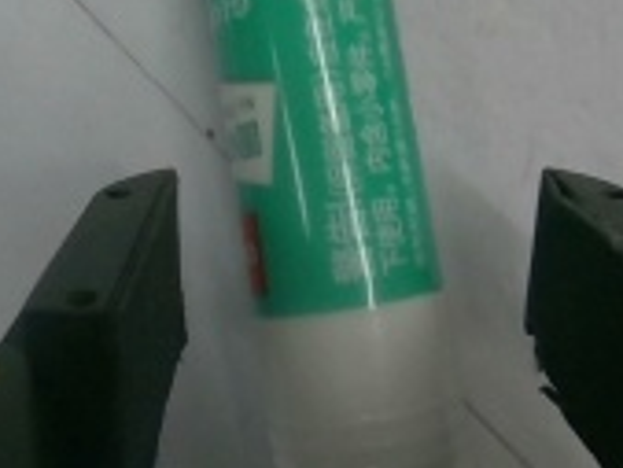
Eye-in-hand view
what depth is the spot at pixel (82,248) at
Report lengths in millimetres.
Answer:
77 millimetres
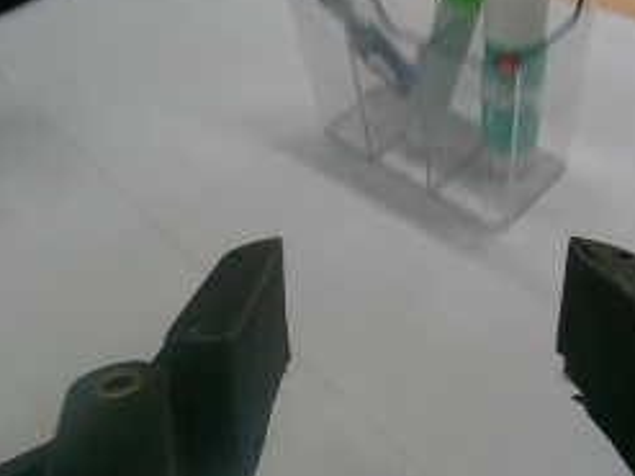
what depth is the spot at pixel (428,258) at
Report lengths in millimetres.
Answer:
249 millimetres
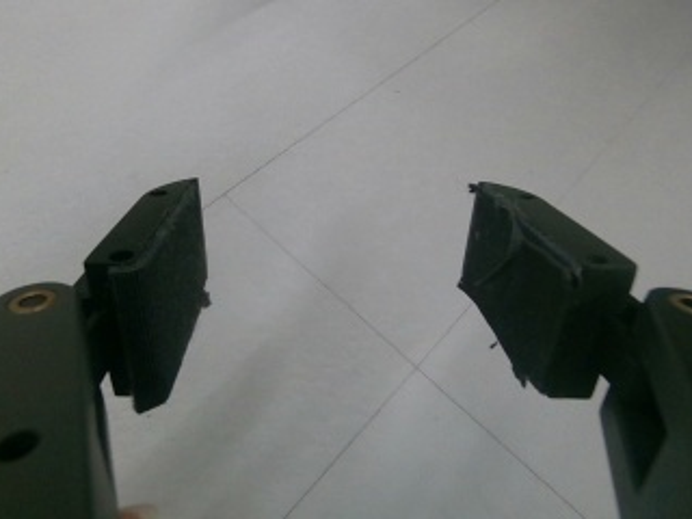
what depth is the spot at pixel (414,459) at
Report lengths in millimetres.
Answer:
137 millimetres
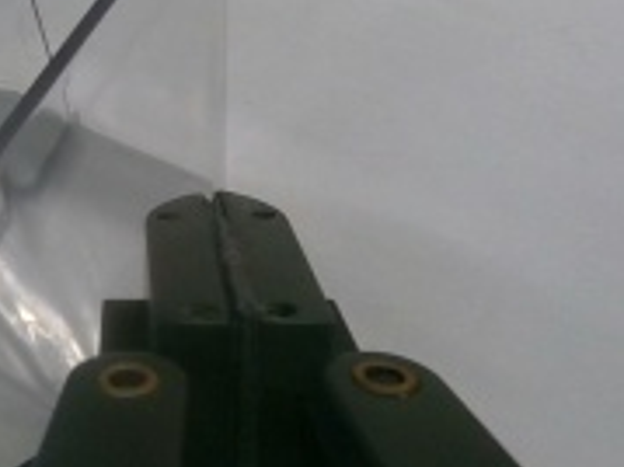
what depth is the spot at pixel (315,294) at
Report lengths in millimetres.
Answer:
86 millimetres
